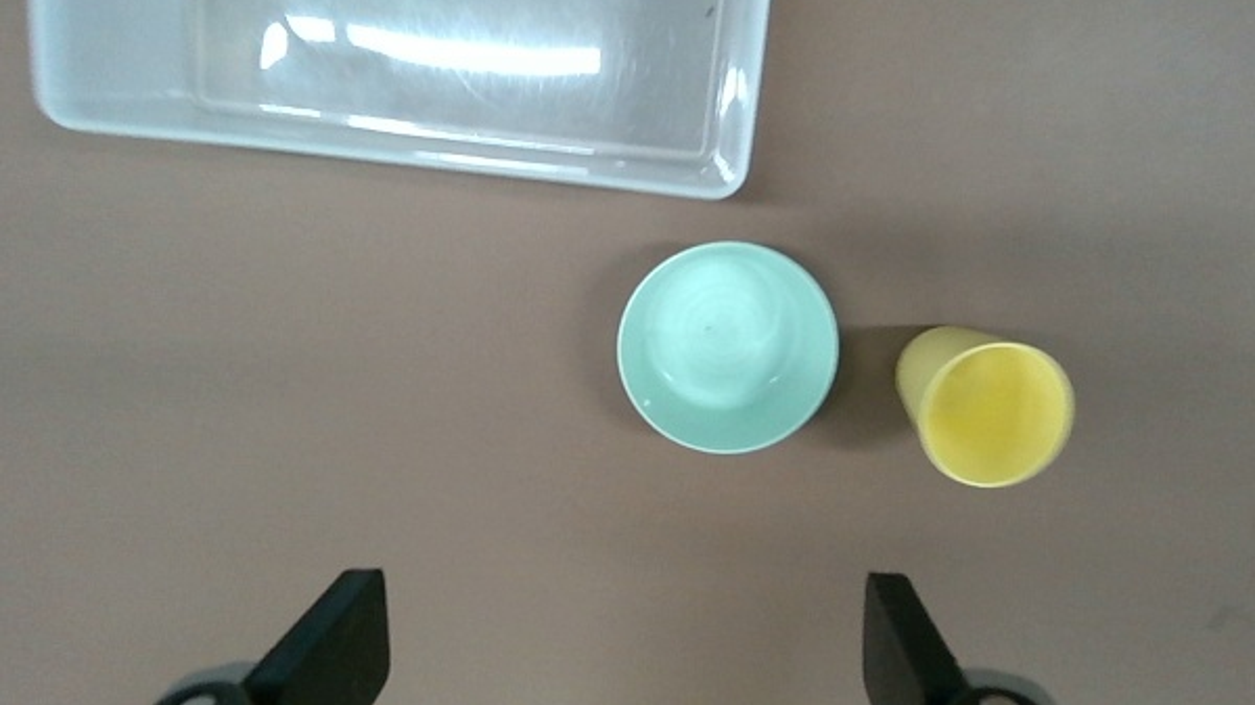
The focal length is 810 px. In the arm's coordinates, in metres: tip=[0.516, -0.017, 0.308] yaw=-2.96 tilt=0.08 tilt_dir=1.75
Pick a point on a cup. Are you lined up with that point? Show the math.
Cup: at (988, 400)
Spot straight below the gripper: (658, 325)
Error right in the image ≈ 0.190 m
Error up in the image ≈ -0.044 m
Image right, in the arm's axes = (cos(yaw), sin(yaw)) = (cos(-2.96), sin(-2.96)) = (-0.984, -0.181)
Image up, in the arm's axes = (-sin(yaw), cos(yaw)) = (0.181, -0.984)
Move = error right · image right + error up · image up = 0.190 · (-0.984, -0.181) + (-0.044) · (0.181, -0.984) = (-0.195, 0.009) m
Goal = tip + move = (0.516, -0.017) + (-0.195, 0.009) = (0.321, -0.008) m
Length of the move = √((-0.195)² + 0.009²) = 0.195 m
Lined up (within 0.02 m)? 0.195 ≥ 0.02, so no
